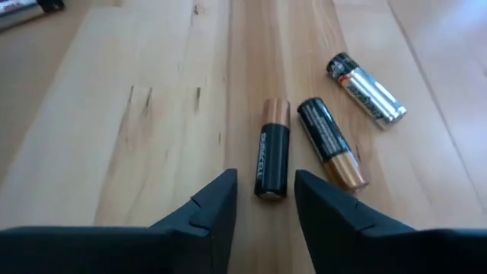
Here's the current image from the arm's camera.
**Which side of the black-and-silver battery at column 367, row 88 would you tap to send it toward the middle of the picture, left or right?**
Right.

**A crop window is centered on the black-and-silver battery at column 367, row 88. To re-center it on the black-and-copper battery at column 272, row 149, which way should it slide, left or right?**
Left.

